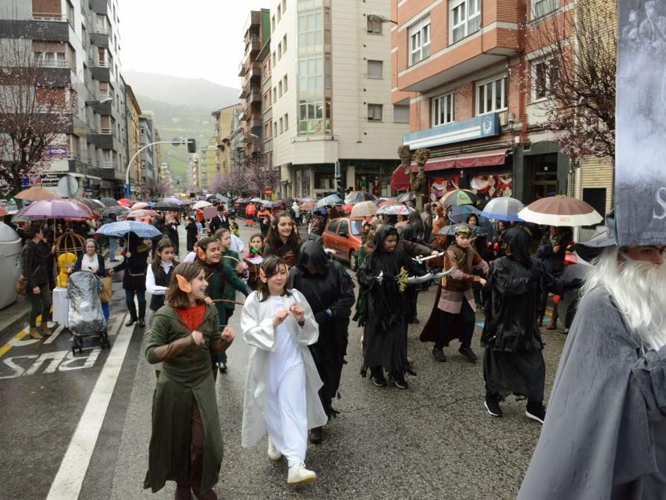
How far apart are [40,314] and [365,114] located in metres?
35.2

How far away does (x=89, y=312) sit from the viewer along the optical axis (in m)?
7.43

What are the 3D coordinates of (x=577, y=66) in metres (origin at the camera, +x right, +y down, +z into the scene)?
(4.41, -3.31, 9.28)

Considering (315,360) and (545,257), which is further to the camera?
(545,257)

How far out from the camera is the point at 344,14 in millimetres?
39895

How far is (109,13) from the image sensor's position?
51962 millimetres

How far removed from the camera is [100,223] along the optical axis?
22.2 m

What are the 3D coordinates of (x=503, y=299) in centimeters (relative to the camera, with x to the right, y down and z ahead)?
(164, 48, 494)

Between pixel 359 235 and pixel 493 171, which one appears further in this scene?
pixel 493 171

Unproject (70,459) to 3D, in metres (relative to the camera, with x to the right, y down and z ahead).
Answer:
(-2.23, 1.77, 4.30)

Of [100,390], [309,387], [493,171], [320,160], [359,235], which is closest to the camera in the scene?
[309,387]

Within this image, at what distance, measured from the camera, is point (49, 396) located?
574 centimetres

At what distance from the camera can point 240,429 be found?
4780 millimetres

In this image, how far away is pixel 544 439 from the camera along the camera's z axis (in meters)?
1.92

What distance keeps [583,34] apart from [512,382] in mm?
7208

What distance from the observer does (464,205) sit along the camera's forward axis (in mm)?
12505

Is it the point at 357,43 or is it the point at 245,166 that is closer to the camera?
the point at 357,43

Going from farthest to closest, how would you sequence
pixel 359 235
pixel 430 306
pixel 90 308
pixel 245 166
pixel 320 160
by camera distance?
pixel 245 166, pixel 320 160, pixel 359 235, pixel 430 306, pixel 90 308

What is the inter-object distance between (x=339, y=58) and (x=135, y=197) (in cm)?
3837

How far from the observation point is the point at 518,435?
181 inches

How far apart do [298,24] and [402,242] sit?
129ft

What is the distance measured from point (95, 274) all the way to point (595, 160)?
550 inches

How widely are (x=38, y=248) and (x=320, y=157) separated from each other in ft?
109
